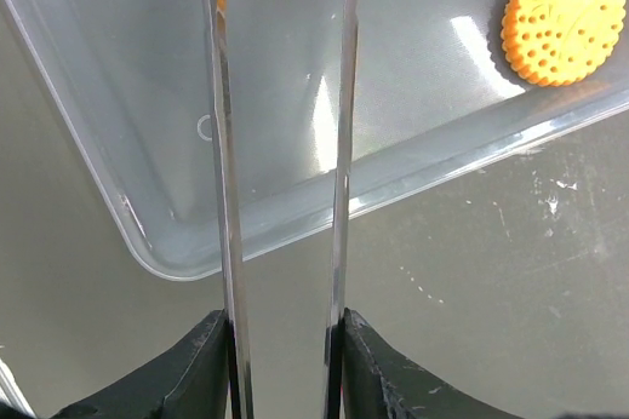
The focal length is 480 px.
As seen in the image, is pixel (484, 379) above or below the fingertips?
below

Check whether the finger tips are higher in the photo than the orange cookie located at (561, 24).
no

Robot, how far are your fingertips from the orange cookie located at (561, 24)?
0.163 m

